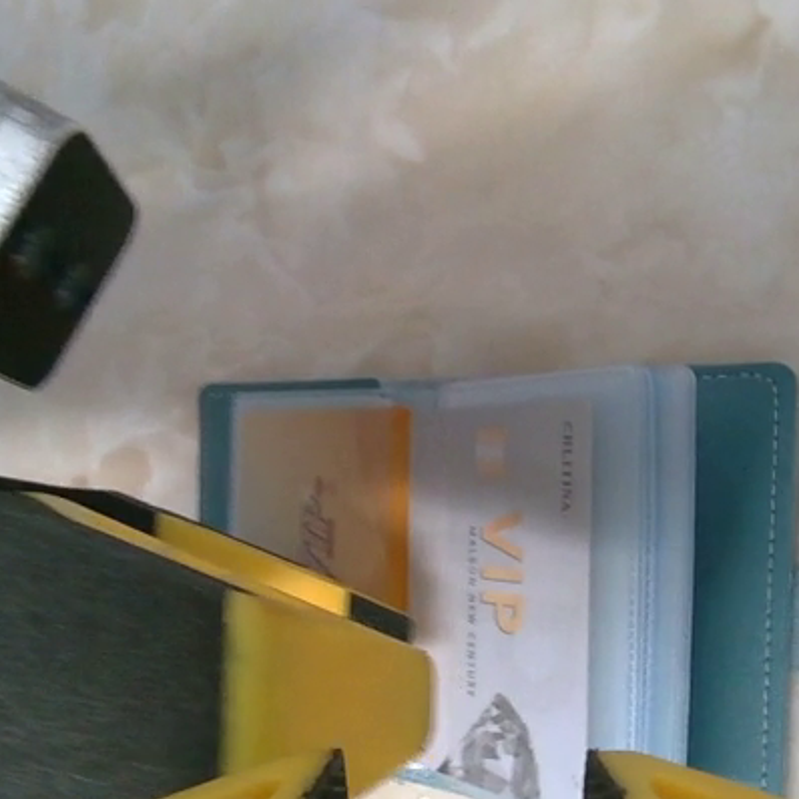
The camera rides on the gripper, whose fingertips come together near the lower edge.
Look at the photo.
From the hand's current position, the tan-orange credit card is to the left.
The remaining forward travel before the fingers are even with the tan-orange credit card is 12.2 cm.
